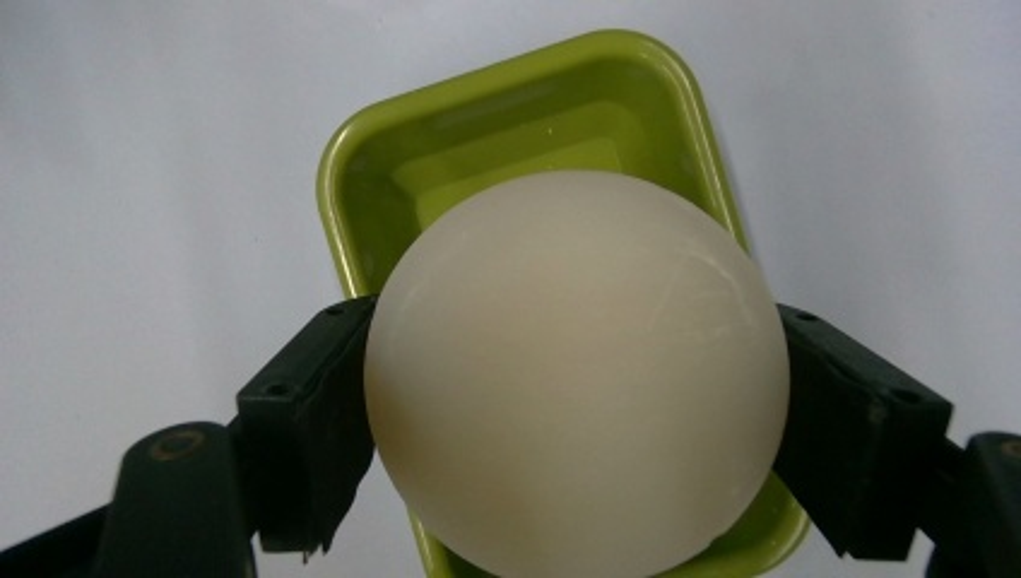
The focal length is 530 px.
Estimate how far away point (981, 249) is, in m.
0.15
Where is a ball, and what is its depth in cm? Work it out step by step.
Pixel: (576, 355)
Edge pixels: (367, 374), (786, 374)
Apparent size = 786 - 367 = 419 px
True size ≈ 6.2 cm
Distance = focal length * true size / apparent size = 530 * 6.2 / 419 = 7.8 cm
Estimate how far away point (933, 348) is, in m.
0.15
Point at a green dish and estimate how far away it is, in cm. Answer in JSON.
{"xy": [591, 102], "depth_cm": 13.4}
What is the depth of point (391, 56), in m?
0.16
